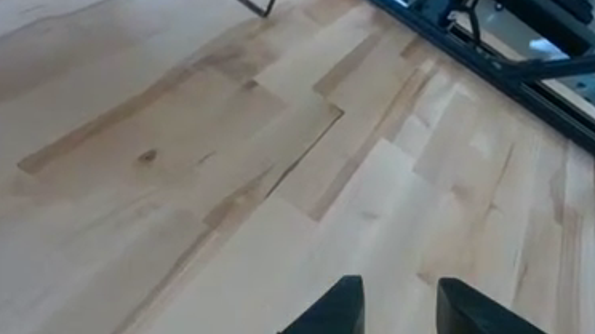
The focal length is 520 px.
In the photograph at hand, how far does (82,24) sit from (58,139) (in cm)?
13.6

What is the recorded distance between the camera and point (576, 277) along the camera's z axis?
508mm

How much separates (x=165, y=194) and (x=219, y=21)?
24.2 centimetres

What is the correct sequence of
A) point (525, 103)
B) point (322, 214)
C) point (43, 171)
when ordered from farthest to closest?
point (525, 103) > point (322, 214) > point (43, 171)

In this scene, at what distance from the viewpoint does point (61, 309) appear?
0.962 ft

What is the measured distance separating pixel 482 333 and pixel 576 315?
0.47m

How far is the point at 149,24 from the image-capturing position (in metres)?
0.50

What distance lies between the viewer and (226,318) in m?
0.33

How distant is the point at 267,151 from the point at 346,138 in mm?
94

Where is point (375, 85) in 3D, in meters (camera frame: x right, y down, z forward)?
(0.090, -0.092, 0.596)

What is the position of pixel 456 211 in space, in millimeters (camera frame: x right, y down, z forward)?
(159, 45, 500)

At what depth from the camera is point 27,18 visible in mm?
440

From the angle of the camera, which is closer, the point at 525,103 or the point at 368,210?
the point at 368,210

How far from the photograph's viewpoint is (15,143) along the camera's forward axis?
0.36 m

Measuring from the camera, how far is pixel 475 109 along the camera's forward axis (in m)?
0.67

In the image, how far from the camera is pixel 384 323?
0.37 m

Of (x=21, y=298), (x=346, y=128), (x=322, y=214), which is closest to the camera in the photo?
(x=21, y=298)

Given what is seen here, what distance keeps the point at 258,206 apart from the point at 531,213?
331mm

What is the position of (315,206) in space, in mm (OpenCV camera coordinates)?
(16, 34, 428)

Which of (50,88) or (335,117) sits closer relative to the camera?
(50,88)

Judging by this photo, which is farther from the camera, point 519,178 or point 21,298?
point 519,178

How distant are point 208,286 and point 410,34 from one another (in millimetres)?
517

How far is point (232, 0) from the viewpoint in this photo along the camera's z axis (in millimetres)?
587
